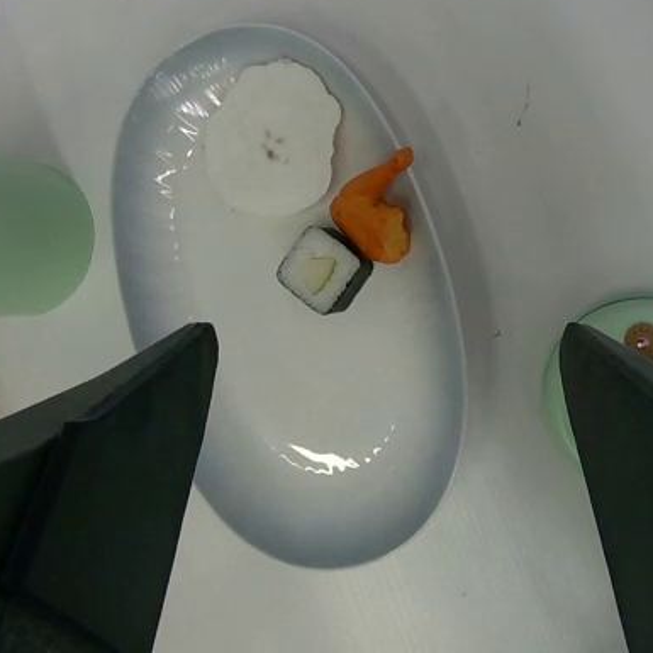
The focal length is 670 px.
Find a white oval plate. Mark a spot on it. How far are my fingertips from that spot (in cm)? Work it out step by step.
Where the fingertips would meet: at (385, 340), depth ≈ 14.9 cm
White oval plate: at (328, 457), depth ≈ 39.4 cm
Forward = object depth - fingertip depth = 39.4 - 14.9 = 24.5 cm
Right of the fingertips ≈ -3.7 cm
Down from the fingertips ≈ 10.2 cm
Straight-line distance = sqrt(forward^2 + right^2 + down^2) = sqrt(24.5^2 + (-3.7)^2 + 10.2^2) = 26.8 cm
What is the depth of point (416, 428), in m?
0.377
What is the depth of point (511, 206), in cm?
38.1
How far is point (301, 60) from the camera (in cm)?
39.1
